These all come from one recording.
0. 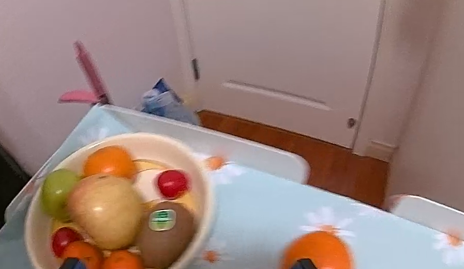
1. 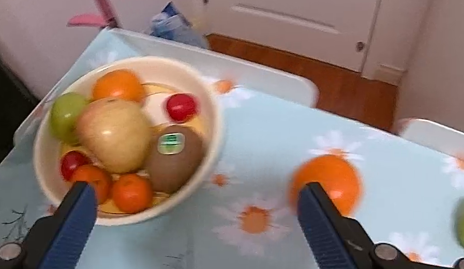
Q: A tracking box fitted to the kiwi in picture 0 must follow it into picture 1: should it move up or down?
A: up
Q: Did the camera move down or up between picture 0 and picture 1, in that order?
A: down
